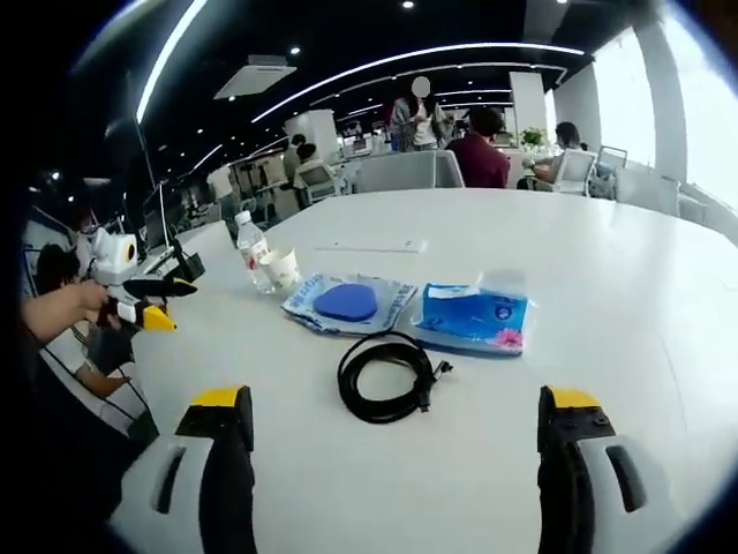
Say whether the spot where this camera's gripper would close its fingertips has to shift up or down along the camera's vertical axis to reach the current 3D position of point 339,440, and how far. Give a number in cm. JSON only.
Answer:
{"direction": "down", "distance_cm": 11.5}

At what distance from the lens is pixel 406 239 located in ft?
2.00

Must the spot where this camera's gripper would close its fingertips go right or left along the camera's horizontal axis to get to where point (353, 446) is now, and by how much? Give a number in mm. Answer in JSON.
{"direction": "left", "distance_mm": 47}

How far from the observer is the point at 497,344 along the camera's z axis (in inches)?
10.33

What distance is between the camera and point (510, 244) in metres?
0.50

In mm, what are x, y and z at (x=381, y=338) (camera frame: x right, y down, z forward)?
(-10, 82, 330)

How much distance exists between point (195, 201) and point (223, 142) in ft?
5.38

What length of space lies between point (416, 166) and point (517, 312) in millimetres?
1232

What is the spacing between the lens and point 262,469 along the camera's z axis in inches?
7.15

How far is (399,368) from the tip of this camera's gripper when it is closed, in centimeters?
16.7

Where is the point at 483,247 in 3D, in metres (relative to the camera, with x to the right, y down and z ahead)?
(0.210, -0.071, 0.506)

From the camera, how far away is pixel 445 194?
95.4 cm

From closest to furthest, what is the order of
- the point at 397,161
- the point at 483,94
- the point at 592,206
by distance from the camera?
the point at 592,206, the point at 397,161, the point at 483,94

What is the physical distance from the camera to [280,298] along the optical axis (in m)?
0.47

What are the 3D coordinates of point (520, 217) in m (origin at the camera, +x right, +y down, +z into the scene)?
(0.392, -0.184, 0.631)

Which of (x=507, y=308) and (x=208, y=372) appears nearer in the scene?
(x=507, y=308)

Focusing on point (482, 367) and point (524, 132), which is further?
point (524, 132)

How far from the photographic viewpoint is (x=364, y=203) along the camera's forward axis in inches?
40.16

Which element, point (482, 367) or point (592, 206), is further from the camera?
point (592, 206)

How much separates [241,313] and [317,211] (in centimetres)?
74.1

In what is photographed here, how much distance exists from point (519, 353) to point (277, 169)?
5.71m

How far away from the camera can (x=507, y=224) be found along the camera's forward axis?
599 millimetres

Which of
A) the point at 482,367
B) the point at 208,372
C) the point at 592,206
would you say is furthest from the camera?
the point at 592,206

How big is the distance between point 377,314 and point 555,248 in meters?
0.42

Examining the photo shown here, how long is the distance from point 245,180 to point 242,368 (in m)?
5.89

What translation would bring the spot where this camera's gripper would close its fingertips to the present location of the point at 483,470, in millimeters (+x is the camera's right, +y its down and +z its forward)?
(77, 121, 33)

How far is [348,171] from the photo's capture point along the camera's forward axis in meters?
1.42
